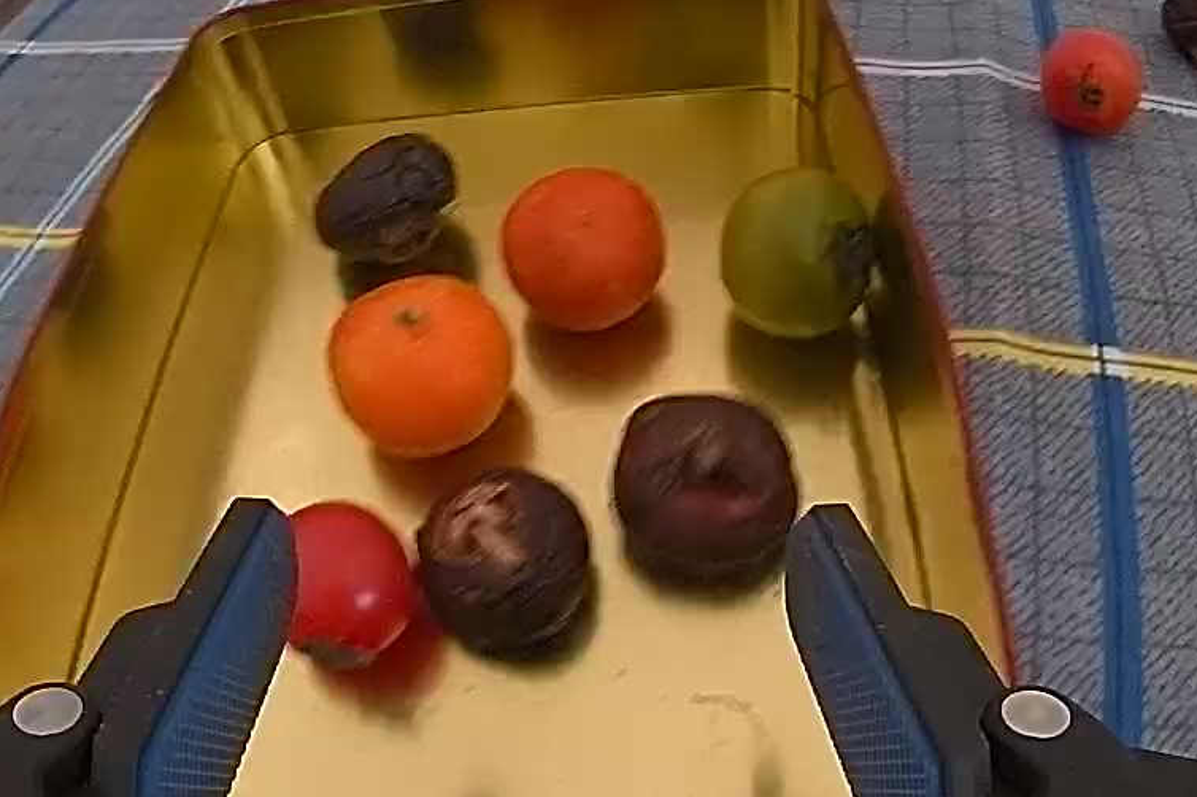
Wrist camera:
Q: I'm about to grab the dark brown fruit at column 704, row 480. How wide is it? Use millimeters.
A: 35
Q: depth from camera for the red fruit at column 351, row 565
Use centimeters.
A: 16.7
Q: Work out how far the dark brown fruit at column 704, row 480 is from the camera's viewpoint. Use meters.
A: 0.175
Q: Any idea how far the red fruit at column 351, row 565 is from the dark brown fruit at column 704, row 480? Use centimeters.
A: 6.6
